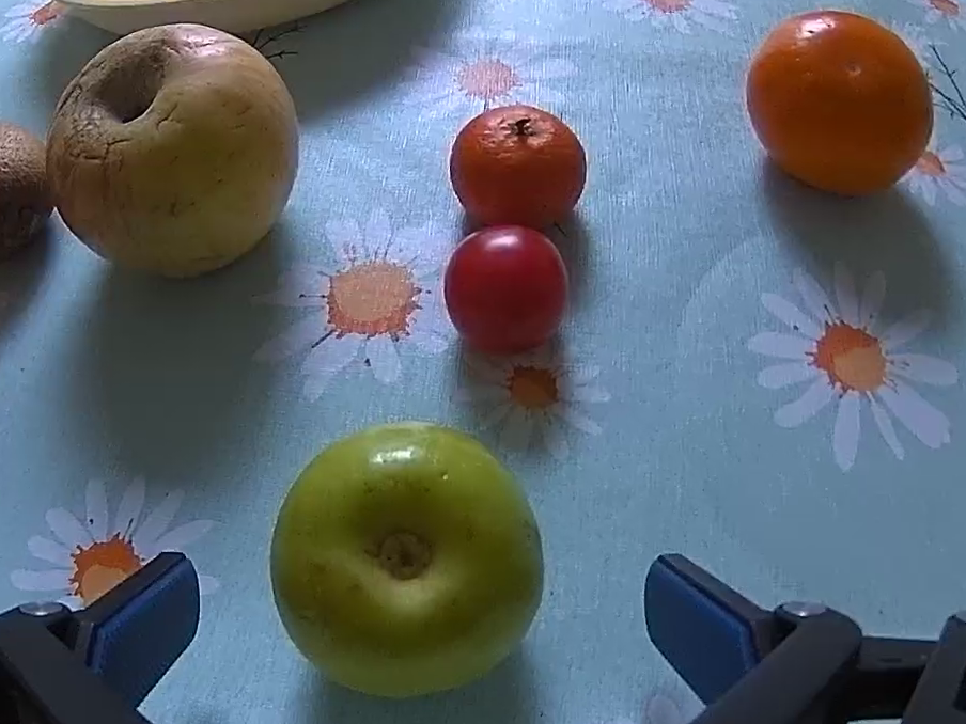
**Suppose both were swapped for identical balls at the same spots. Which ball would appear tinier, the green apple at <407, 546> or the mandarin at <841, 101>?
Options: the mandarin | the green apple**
the mandarin

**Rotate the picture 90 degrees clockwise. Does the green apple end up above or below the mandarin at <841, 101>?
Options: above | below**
above

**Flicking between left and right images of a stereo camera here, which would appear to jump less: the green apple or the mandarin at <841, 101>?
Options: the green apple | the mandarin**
the mandarin

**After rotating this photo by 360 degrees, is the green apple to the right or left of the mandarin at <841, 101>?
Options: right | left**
left

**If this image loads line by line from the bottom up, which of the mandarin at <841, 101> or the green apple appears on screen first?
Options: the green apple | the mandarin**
the green apple

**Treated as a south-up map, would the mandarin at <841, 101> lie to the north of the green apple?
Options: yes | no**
no

